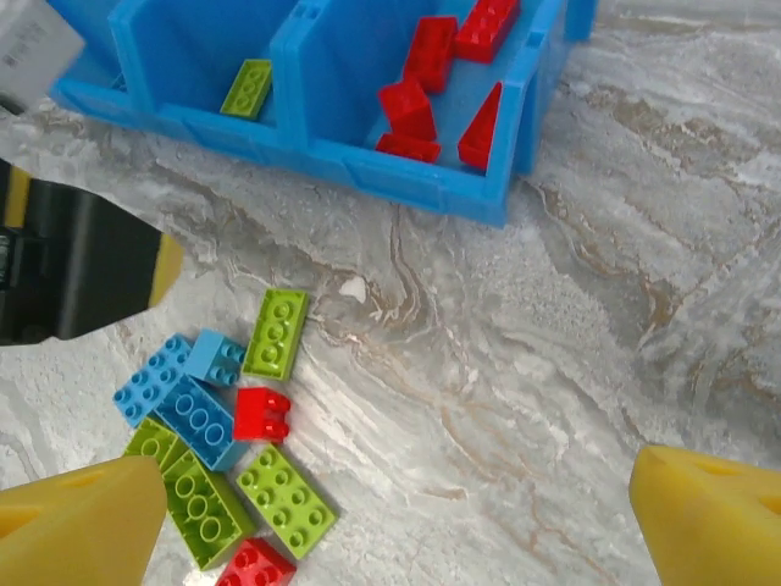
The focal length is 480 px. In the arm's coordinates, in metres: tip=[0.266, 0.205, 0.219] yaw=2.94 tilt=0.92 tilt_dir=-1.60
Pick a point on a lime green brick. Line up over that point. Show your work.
Lime green brick: at (297, 513)
Going straight down, the gripper lands at: (478, 508)
Offset right in the picture ≈ -0.105 m
Offset up in the picture ≈ -0.001 m
Picture right, in the arm's axes = (cos(yaw), sin(yaw)) = (cos(2.94), sin(2.94)) = (-0.980, 0.200)
Picture up, in the arm's axes = (-sin(yaw), cos(yaw)) = (-0.200, -0.980)
Move = offset right × picture right + offset up × picture up = -0.105 × (-0.980, 0.200) + (-0.001) × (-0.200, -0.980) = (0.103, -0.020) m
Target = tip + move = (0.266, 0.205) + (0.103, -0.020) = (0.369, 0.185) m
Distance to move = √(0.103² + (-0.020)²) = 0.105 m
Lined up before moving (within 0.02 m)? 0.105 ≥ 0.02, so no
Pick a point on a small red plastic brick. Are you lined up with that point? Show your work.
Small red plastic brick: at (405, 103)
Going straight down, the gripper lands at: (478, 508)
Offset right in the picture ≈ -0.022 m
Offset up in the picture ≈ 0.269 m
Picture right, in the arm's axes = (cos(yaw), sin(yaw)) = (cos(2.94), sin(2.94)) = (-0.980, 0.200)
Picture up, in the arm's axes = (-sin(yaw), cos(yaw)) = (-0.200, -0.980)
Move = offset right × picture right + offset up × picture up = -0.022 × (-0.980, 0.200) + 0.269 × (-0.200, -0.980) = (-0.032, -0.268) m
Target = tip + move = (0.266, 0.205) + (-0.032, -0.268) = (0.234, -0.063) m
Distance to move = √((-0.032)² + (-0.268)²) = 0.270 m
Lined up (within 0.02 m)? 0.270 ≥ 0.02, so no
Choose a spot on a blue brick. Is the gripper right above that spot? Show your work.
Blue brick: at (148, 387)
Going straight down, the gripper lands at: (478, 508)
Offset right in the picture ≈ -0.214 m
Offset up in the picture ≈ 0.079 m
Picture right, in the arm's axes = (cos(yaw), sin(yaw)) = (cos(2.94), sin(2.94)) = (-0.980, 0.200)
Picture up, in the arm's axes = (-sin(yaw), cos(yaw)) = (-0.200, -0.980)
Move = offset right × picture right + offset up × picture up = -0.214 × (-0.980, 0.200) + 0.079 × (-0.200, -0.980) = (0.194, -0.120) m
Target = tip + move = (0.266, 0.205) + (0.194, -0.120) = (0.460, 0.085) m
Distance to move = √(0.194² + (-0.120)²) = 0.228 m
Lined up (within 0.02 m)? 0.228 ≥ 0.02, so no
